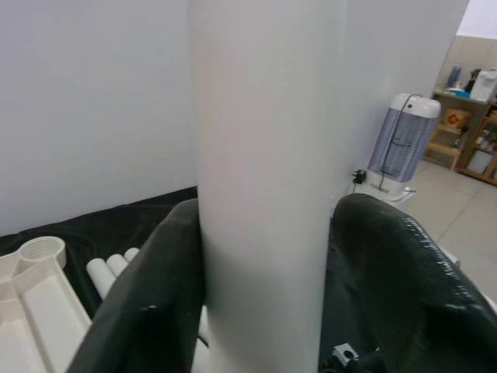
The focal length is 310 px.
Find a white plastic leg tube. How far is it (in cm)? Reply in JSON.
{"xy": [262, 56], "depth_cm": 6.2}
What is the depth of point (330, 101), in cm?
6.8
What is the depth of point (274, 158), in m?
0.067
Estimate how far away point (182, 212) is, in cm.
8.4
